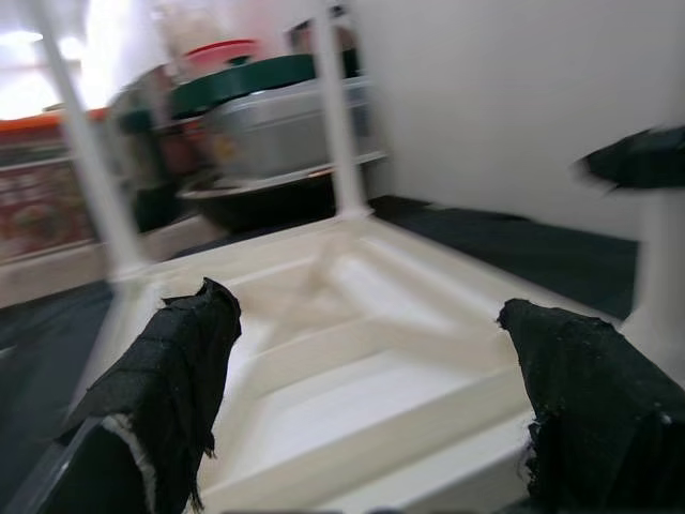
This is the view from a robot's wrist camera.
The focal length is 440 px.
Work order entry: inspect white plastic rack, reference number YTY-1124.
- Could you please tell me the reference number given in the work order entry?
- The reference number in the work order is YTY-1124.
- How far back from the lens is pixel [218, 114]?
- roughly 77.4 cm
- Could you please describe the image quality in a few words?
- Blurry, with bright glare at upper left
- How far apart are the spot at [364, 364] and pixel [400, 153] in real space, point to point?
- roughly 57.5 cm
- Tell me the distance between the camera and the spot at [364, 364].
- roughly 30.5 cm
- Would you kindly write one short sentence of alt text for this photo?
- A gripper with black-wrapped fingers faces a white plastic frame with upright posts, with stored containers behind it.
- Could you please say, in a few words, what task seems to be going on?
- Possibly assembling or handling a white plastic rack
